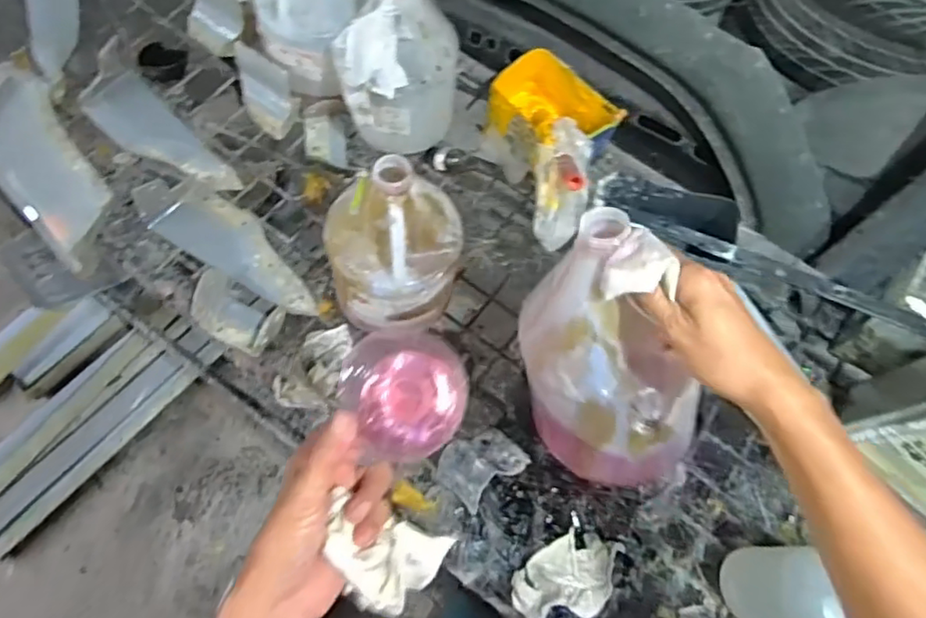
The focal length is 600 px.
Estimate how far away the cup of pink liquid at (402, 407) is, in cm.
39.6
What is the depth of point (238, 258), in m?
0.828
